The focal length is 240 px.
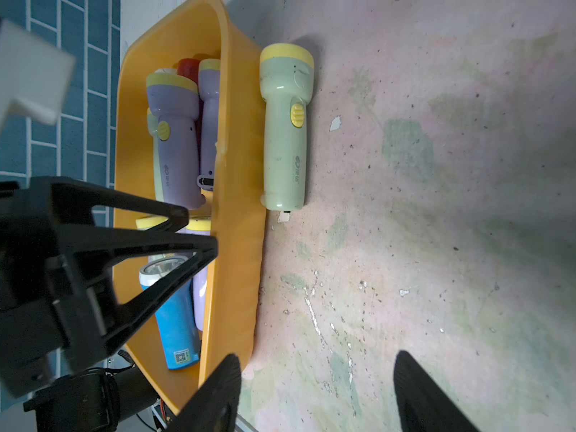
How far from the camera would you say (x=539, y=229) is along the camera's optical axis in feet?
0.393

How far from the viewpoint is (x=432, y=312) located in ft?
0.505

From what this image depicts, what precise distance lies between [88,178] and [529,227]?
0.757 m

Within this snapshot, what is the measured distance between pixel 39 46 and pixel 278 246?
0.192 metres

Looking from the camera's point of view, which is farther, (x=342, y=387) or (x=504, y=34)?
(x=342, y=387)

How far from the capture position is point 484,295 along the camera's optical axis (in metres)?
0.135

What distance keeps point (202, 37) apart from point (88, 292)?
24.2 centimetres

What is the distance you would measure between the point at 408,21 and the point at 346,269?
17.7 centimetres

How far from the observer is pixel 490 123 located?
0.446 feet

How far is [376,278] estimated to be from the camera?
0.594 feet

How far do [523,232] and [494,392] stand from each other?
91 mm

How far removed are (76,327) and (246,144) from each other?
0.482 ft

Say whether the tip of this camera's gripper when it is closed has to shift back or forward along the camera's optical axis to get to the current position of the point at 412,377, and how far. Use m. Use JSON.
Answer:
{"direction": "back", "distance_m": 0.020}

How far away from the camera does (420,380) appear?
0.071m

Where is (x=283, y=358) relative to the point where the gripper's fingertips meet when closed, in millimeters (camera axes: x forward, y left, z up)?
(151, 13, -81)

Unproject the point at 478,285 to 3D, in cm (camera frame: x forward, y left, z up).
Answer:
(13.7, -11.7, -4.0)

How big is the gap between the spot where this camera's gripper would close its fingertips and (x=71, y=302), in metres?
0.107

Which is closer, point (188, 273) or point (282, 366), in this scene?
point (188, 273)

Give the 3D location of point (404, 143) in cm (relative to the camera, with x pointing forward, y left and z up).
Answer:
(16.9, -8.4, 4.9)

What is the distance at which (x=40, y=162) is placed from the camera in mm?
544

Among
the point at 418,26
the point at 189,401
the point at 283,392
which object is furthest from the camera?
the point at 283,392

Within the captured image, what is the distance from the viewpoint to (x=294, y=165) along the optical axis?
7.96 inches

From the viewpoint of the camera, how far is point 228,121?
18.8cm

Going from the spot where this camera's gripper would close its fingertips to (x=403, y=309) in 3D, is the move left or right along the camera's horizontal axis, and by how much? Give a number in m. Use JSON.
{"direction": "right", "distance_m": 0.074}

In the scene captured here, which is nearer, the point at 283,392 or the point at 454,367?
the point at 454,367

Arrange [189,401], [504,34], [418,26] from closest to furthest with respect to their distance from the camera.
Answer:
[189,401]
[504,34]
[418,26]

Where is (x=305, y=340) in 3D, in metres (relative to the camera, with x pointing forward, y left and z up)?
(0.226, -0.018, -0.110)
